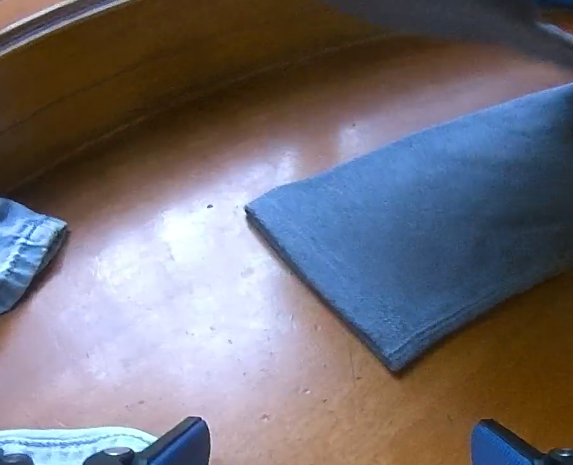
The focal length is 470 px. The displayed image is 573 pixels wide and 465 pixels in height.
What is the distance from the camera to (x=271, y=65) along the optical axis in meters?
0.29

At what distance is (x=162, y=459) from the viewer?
0.10 m

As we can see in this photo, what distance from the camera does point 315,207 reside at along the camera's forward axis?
20.7 centimetres

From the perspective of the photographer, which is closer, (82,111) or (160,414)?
(160,414)

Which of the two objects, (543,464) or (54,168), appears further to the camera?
(54,168)

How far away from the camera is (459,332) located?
6.72 inches

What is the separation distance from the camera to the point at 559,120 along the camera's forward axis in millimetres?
260

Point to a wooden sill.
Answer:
(76, 47)

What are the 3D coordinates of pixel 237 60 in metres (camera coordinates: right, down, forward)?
(-0.031, -0.104, 0.269)

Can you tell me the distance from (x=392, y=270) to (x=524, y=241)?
0.07m

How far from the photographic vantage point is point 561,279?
0.19 m

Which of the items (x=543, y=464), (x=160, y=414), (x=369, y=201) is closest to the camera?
(x=543, y=464)

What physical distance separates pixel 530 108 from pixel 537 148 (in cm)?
4.3

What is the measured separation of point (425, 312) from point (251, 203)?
0.09m

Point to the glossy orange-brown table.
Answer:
(216, 323)

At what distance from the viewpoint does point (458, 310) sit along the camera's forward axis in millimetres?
173

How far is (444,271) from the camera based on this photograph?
184mm

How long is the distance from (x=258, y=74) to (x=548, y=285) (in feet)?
0.67

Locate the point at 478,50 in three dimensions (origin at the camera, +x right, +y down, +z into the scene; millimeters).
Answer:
(146, -150, 331)
